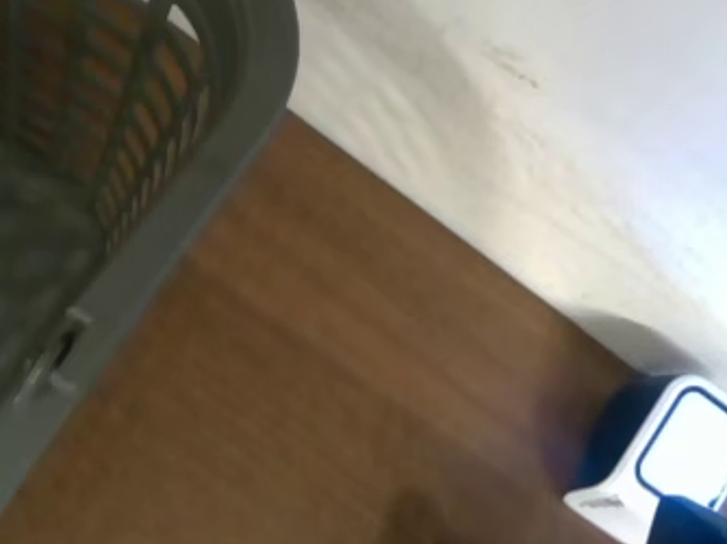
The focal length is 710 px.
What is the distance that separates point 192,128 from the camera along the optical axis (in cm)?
28.0

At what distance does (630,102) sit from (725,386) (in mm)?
297

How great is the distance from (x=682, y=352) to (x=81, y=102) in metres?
0.491

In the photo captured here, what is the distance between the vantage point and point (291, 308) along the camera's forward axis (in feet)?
1.725

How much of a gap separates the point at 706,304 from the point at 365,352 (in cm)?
25.1

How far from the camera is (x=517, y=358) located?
595 millimetres

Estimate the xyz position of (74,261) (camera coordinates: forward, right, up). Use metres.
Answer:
(0.433, -0.183, 0.007)

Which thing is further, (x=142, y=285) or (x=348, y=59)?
(x=348, y=59)

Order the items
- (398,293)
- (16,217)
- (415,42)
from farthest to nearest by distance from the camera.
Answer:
(398,293) > (415,42) > (16,217)

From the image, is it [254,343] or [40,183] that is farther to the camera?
[254,343]

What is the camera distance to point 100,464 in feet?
1.445

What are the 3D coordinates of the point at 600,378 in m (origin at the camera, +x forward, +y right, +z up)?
(0.623, 0.202, -0.092)

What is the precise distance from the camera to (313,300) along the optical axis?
1.756 feet

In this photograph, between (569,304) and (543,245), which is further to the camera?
(569,304)

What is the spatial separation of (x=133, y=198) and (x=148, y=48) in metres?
0.114

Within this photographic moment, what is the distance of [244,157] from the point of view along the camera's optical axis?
0.755 ft

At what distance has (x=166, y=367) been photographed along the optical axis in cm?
47.5

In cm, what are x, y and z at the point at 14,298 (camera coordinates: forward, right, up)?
(41.2, -21.3, -1.6)

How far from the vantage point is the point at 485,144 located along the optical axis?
507mm

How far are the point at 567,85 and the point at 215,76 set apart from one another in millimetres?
252

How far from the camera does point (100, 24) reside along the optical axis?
304mm

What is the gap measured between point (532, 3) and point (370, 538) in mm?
364

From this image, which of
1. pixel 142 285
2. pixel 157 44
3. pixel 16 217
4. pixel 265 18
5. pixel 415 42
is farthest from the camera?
pixel 415 42
